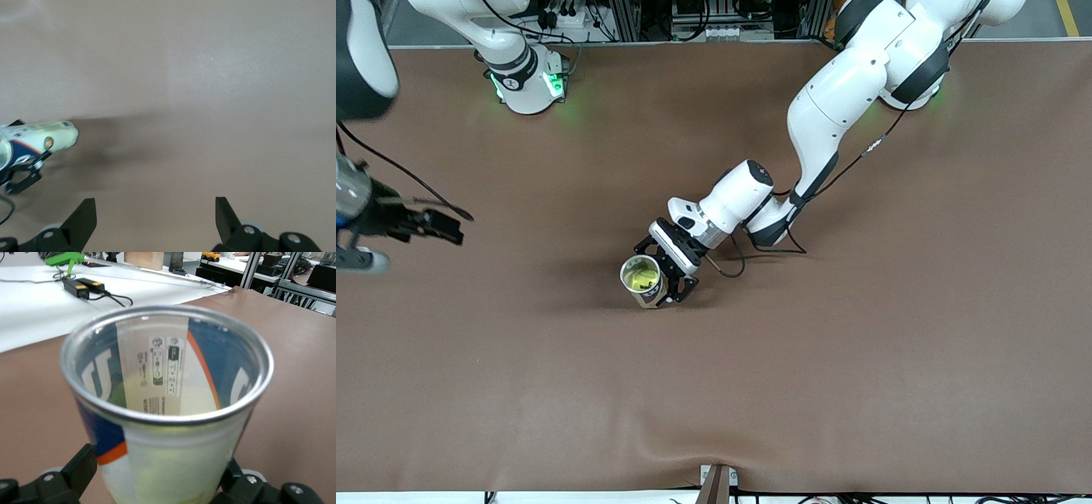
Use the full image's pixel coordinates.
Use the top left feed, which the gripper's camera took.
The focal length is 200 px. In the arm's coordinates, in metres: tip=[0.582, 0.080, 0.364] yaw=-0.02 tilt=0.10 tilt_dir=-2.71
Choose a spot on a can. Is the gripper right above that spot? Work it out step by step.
Can: pixel (41, 137)
Where the gripper would land: (176, 127)
Gap right in the picture ≈ -0.263 m
Gap up in the picture ≈ 0.003 m
Picture right, in the arm's axes = (cos(yaw), sin(yaw)) = (cos(-0.02), sin(-0.02)) = (1.000, -0.020)
Picture up, in the arm's axes = (-sin(yaw), cos(yaw)) = (0.020, 1.000)
Move = gap right × picture right + gap up × picture up = -0.263 × (1.000, -0.020) + 0.003 × (0.020, 1.000) = (-0.263, 0.008) m
Goal = tip + move = (0.582, 0.080) + (-0.263, 0.008) = (0.319, 0.088) m
Length of the move = √((-0.263)² + 0.008²) = 0.263 m
Lined up (within 0.02 m)? 0.263 ≥ 0.02, so no
